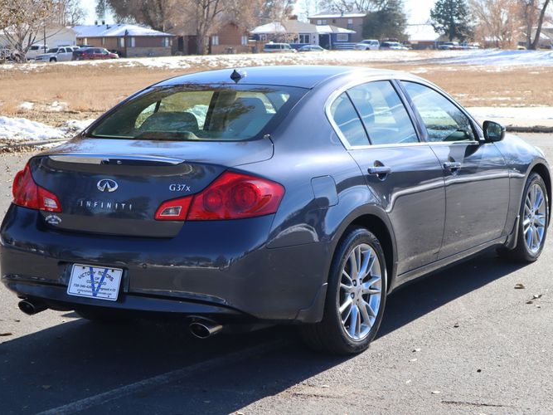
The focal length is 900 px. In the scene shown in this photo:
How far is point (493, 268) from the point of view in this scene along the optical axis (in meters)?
7.34

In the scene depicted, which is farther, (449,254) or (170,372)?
(449,254)

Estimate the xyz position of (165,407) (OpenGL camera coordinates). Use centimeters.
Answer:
(-52, -94, -423)

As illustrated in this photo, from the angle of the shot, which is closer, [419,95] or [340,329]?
[340,329]

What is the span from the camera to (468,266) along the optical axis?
7465mm

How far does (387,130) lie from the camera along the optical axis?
5.59 m

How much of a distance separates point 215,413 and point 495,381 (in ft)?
4.84

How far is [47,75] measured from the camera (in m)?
57.9

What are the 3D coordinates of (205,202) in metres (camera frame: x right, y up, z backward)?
(-0.35, 0.03, -4.38)

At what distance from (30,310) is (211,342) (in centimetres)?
107

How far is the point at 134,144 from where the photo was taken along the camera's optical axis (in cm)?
487

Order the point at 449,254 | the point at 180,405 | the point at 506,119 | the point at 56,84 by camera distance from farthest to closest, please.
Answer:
1. the point at 56,84
2. the point at 506,119
3. the point at 449,254
4. the point at 180,405

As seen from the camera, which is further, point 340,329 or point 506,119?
point 506,119

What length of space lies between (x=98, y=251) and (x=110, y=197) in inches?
11.2

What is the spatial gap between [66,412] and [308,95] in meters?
2.22

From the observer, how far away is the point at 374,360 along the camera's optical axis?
4.97 m

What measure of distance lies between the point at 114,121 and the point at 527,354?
2.78m

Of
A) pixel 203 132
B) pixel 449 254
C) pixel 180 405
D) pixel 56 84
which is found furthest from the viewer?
pixel 56 84

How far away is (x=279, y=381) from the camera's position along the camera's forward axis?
464cm

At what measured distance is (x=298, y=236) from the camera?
4539 mm

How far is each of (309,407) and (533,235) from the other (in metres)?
3.77

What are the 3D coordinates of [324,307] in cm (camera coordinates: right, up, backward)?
(26, -53, -478)

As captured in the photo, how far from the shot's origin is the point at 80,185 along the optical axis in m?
4.66
